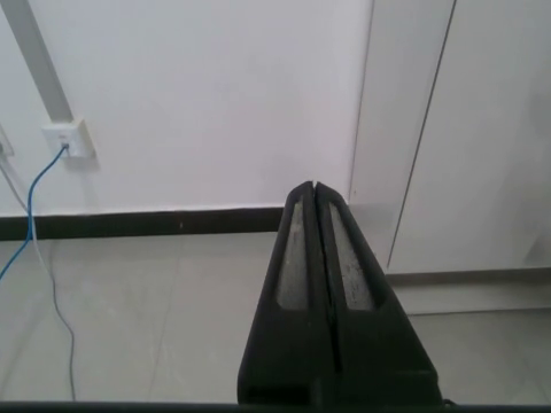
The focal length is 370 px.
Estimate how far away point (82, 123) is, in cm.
58.2
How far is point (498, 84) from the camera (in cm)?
36.5
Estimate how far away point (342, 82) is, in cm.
57.8
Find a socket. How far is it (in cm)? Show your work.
Location: (63, 133)
Opposite edges: (51, 147), (89, 135)
Size in pixels = sqrt((89 - 51)^2 + (147 - 135)^2) = 40 px
Physical size: about 6.3 cm
Depth = focal length * physical size / size in pixels = 370 * 6.3 / 40 = 58.3 cm
